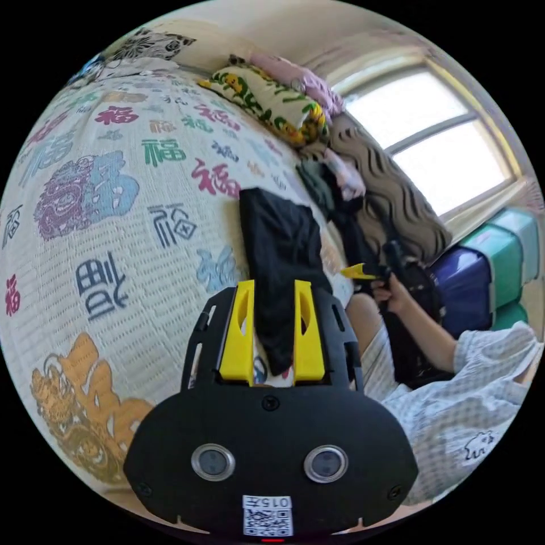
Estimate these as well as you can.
Can you tell if the spot at pixel (167, 322) is closer to the camera than the spot at pixel (261, 142)?
Answer: yes
Work out whether the spot at pixel (198, 144) or the spot at pixel (353, 223) is the more distant one. Reply in plain English.
Answer: the spot at pixel (353, 223)
For my depth test, please say which of the spot at pixel (146, 290) and the spot at pixel (207, 365) is the farther object. Reply in plain English.
Answer: The spot at pixel (146, 290) sits farther back.
Compute the depth of the spot at pixel (191, 160) in camera coordinates. (Unit: cm) Roughly is fine. Reply in plain English.
Answer: Roughly 24 cm from the viewpoint.
Any idea how far the spot at pixel (207, 365) is from the spot at pixel (146, 290), in cm? Roughly is fine. Reply in plain English.
Answer: Close to 14 cm.
